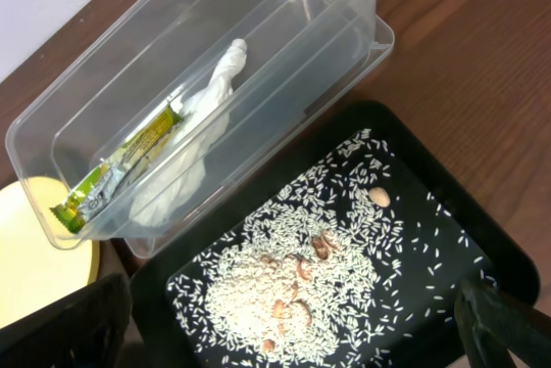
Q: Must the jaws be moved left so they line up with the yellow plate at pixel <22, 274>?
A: yes
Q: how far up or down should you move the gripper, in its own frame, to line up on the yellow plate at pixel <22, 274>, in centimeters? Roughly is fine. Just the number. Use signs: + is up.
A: -17
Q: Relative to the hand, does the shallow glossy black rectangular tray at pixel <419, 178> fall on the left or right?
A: right
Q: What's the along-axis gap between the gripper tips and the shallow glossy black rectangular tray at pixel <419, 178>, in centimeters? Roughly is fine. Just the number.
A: 18
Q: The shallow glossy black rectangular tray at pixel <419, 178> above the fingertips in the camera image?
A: yes
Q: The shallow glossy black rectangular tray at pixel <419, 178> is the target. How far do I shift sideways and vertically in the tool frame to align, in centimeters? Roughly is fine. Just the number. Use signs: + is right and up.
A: 11, -4
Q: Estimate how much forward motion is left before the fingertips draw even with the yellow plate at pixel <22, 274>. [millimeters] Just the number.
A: 210
